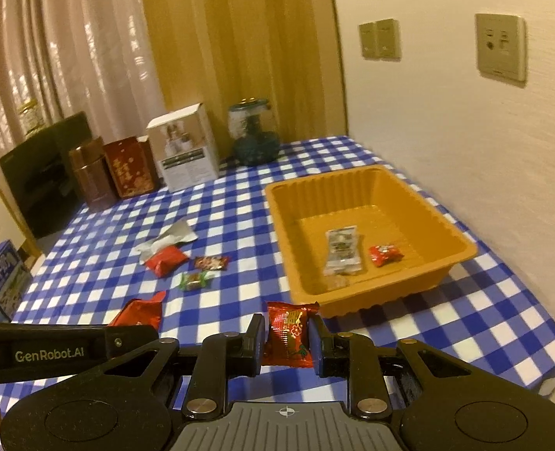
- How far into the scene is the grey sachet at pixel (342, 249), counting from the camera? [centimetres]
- 37.4cm
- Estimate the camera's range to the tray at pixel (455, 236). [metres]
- 0.296m
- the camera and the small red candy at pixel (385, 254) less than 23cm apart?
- no
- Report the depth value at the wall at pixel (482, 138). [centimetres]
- 32.3cm
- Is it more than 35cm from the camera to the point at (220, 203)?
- yes
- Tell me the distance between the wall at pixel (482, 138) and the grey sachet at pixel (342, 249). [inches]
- 10.3in
